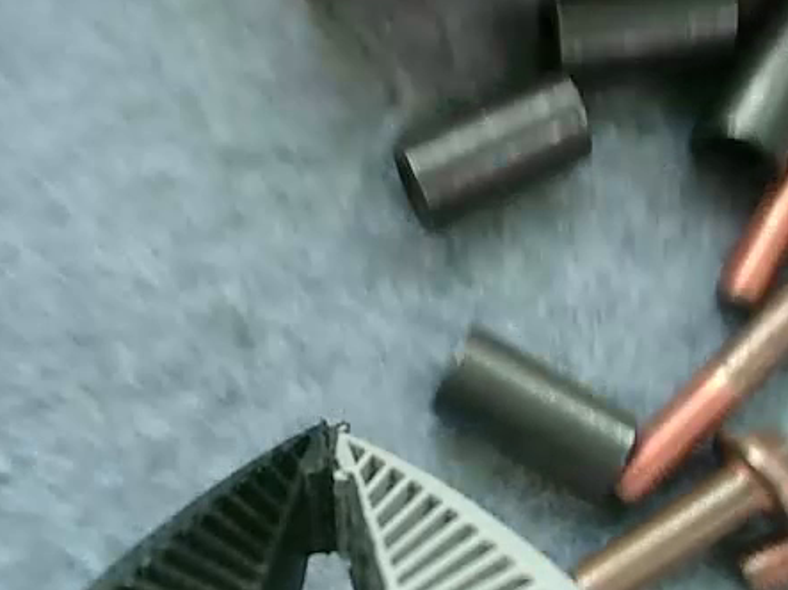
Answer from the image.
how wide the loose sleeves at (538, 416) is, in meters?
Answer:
0.017 meters
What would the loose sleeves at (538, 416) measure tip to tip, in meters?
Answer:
0.034 meters
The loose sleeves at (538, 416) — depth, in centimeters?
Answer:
14.0 centimeters
